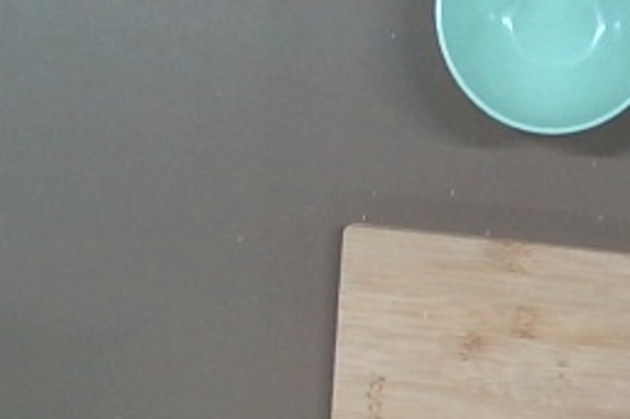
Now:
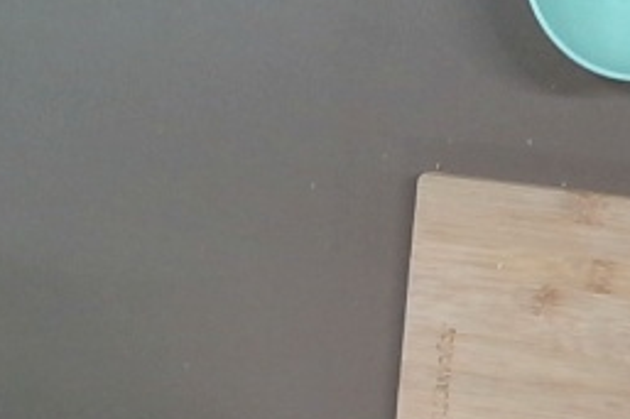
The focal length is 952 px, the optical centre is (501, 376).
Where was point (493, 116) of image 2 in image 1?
[416, 168]
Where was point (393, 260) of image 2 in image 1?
[322, 311]
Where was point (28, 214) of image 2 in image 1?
out of view
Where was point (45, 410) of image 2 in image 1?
out of view
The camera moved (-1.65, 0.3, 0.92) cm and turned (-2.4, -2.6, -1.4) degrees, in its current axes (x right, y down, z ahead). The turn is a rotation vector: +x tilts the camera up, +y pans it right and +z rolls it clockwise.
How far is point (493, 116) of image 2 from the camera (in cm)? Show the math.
In image 1: (416, 168)
Lens distortion: small
Without the rotation = (416, 168) rotated by (2.4, 2.6, 1.4) degrees = (464, 125)
Shift in x = 464 - 493 = -29 px
Pixels from centre = 464 - 501 = -37 px
Depth = (focal length * move right - pixels from centre * move ahead) / shift = (952 * (-1.65) - (-37) * 0.92) / (-29) = (-1570.8 - (-34.04)) / (-29) = -1536.76 / (-29) = 53.0 cm
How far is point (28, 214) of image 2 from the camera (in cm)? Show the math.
In image 1: out of view, so can't triangulate
Depth ≈ 58.6 cm
